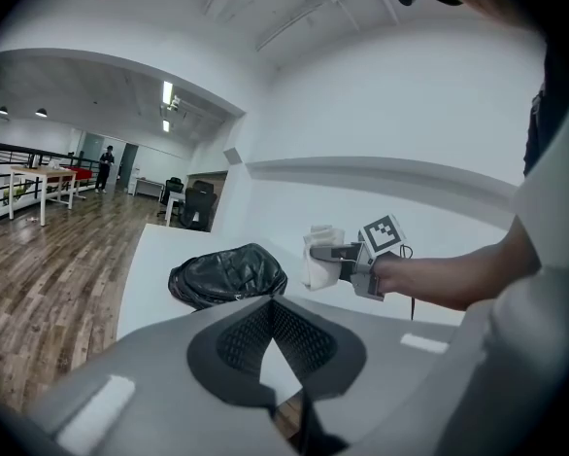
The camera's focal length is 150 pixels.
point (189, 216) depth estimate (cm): 209
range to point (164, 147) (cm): 394
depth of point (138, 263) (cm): 34
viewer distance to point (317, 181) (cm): 111
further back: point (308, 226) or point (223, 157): point (223, 157)
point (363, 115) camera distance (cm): 75
